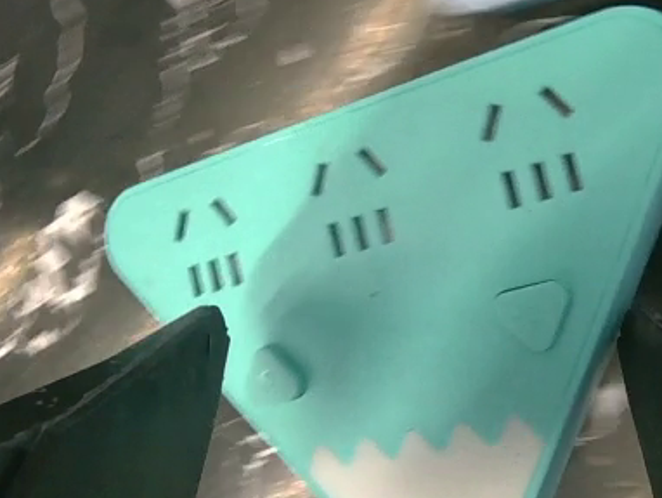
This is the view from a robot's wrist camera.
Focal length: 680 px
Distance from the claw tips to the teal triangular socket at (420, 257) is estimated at 15 mm.
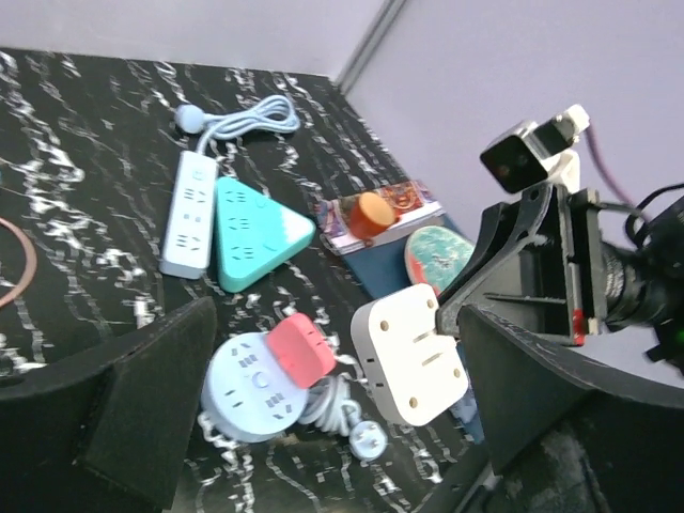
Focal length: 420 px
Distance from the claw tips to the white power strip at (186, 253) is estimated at 331 mm.
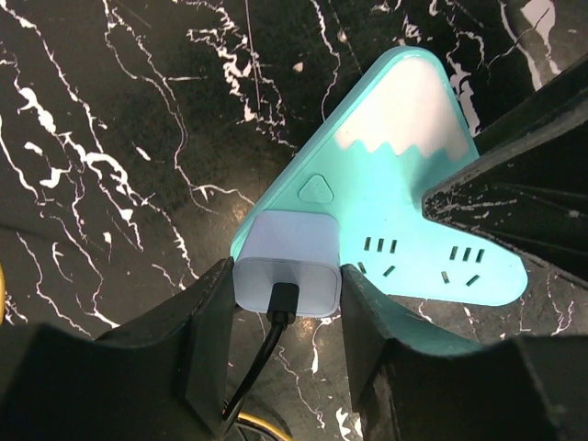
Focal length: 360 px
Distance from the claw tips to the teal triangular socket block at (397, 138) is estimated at 72 mm.
